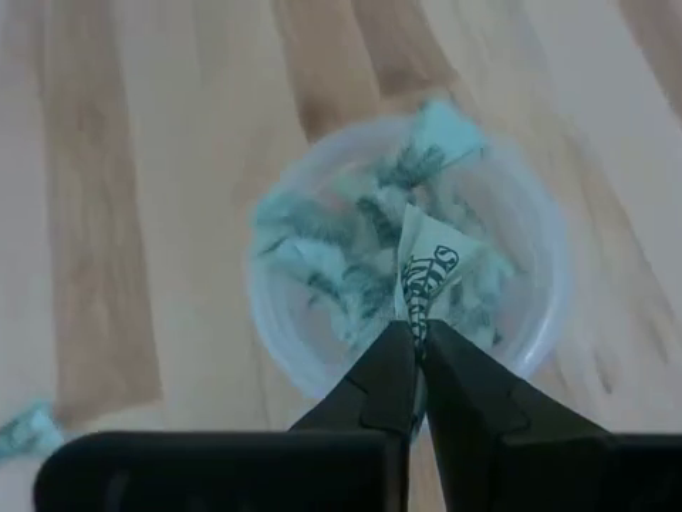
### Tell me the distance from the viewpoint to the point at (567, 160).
~210 mm

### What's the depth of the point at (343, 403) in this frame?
~66 mm

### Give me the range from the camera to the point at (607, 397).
~178 mm

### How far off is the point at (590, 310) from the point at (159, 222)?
~202 mm

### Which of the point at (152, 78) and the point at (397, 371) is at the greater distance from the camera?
The point at (152, 78)

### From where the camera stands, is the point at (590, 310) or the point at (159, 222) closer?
The point at (590, 310)

